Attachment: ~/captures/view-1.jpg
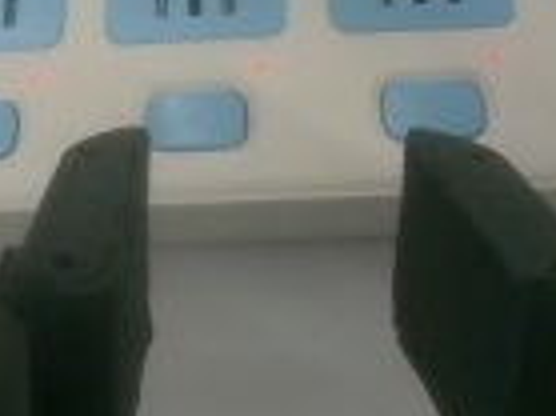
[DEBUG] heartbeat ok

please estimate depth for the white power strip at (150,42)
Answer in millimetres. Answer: 160 mm.
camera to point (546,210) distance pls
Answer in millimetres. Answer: 85 mm.
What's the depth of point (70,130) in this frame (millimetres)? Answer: 155 mm.
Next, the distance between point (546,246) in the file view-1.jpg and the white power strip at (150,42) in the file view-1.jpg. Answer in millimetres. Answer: 101 mm.
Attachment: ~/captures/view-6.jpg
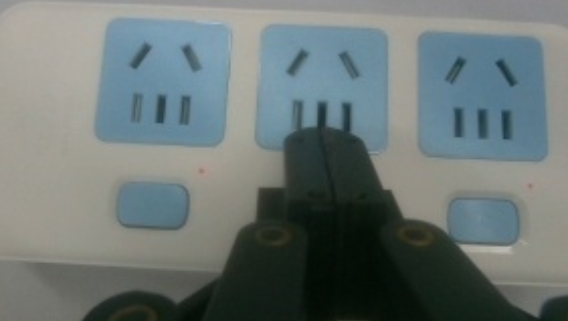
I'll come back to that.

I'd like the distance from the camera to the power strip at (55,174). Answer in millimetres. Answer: 113 mm.
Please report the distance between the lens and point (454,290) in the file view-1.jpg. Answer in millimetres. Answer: 87 mm.
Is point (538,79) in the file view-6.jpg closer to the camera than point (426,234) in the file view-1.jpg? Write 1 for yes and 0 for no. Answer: 0
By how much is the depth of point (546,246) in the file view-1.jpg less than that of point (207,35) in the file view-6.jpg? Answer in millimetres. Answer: 38 mm.
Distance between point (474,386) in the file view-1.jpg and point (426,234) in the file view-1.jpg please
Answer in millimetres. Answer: 18 mm.
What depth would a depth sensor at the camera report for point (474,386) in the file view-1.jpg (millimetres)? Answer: 83 mm.
